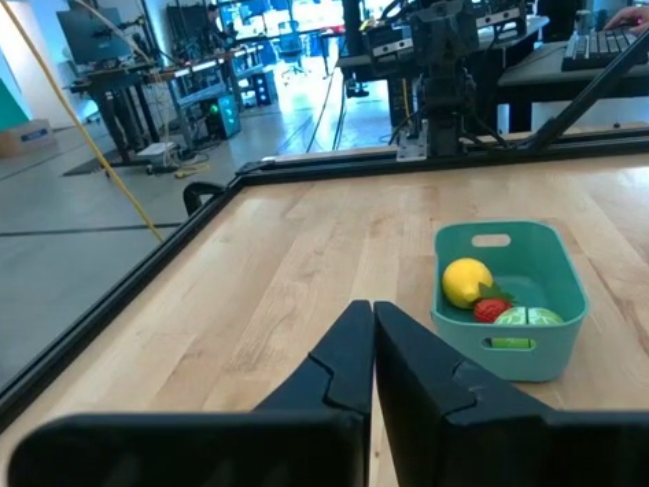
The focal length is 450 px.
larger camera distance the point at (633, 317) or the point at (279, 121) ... point at (279, 121)
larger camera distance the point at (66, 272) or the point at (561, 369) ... point at (66, 272)
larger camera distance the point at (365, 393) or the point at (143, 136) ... point at (143, 136)
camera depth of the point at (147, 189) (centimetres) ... 358
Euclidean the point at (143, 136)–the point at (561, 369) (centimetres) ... 449
